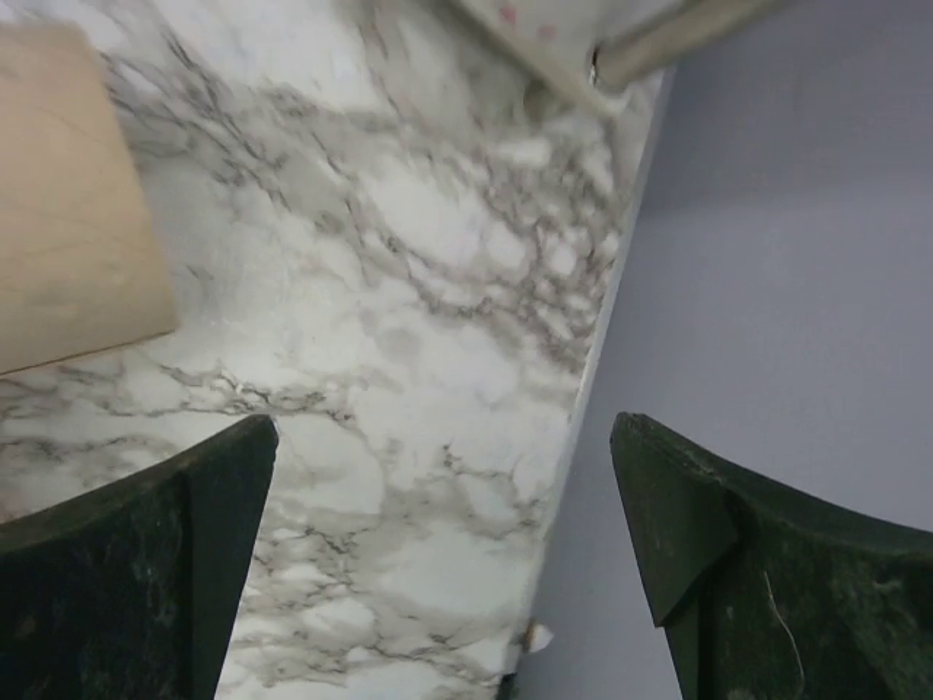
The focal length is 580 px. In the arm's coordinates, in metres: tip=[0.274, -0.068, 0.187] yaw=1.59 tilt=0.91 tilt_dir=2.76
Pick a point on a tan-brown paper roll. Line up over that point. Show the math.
Tan-brown paper roll: at (85, 288)
Spot straight below the gripper: (302, 367)
Offset right in the image ~ -0.086 m
Offset up in the image ~ 0.038 m
Image right, in the arm's axes = (cos(yaw), sin(yaw)) = (cos(1.59), sin(1.59)) = (-0.019, 1.000)
Image up, in the arm's axes = (-sin(yaw), cos(yaw)) = (-1.000, -0.019)
Move = offset right * image right + offset up * image up = -0.086 * (-0.019, 1.000) + 0.038 * (-1.000, -0.019) = (-0.036, -0.087) m
New position = tip + move = (0.274, -0.068) + (-0.036, -0.087) = (0.238, -0.155) m
Length of the move = sqrt((-0.036)**2 + (-0.087)**2) = 0.094 m
Already lined up (within 0.02 m)? 0.094 >= 0.02, so no
